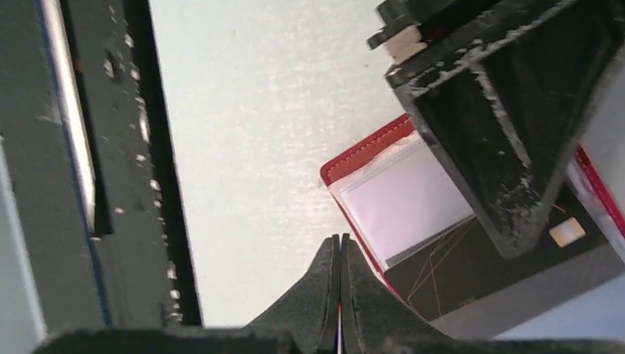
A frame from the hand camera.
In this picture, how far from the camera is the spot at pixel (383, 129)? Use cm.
20 centimeters.
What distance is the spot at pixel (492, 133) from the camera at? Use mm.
138 millimeters.
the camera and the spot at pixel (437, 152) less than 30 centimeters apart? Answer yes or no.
Yes.
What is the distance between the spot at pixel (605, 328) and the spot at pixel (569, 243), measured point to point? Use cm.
4 centimeters.
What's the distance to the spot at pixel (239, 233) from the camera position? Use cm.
24 centimeters.
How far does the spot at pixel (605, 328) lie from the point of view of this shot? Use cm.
16 centimeters.
